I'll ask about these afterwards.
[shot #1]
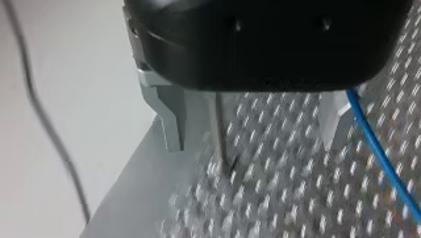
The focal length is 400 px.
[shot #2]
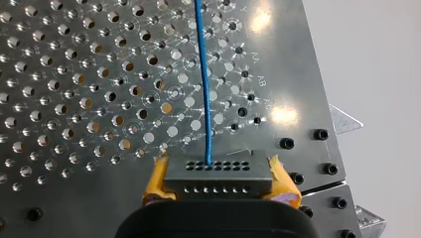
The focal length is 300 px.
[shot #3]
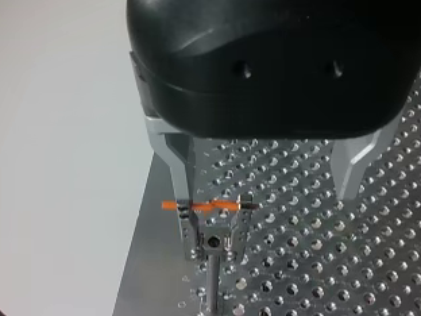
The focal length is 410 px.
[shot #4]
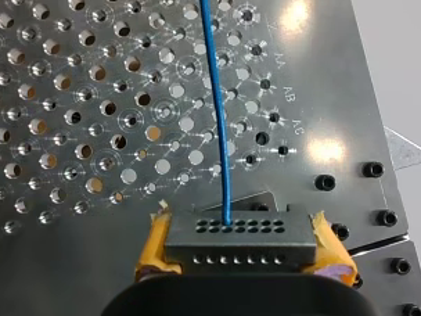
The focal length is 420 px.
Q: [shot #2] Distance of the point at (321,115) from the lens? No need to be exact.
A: The camera is 25 centimetres from the point at (321,115).
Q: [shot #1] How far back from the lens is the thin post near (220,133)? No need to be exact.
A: That's 27 centimetres.
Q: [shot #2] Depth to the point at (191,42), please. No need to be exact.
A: That's 24 centimetres.
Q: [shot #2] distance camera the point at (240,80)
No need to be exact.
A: Roughly 25 centimetres from the viewpoint.
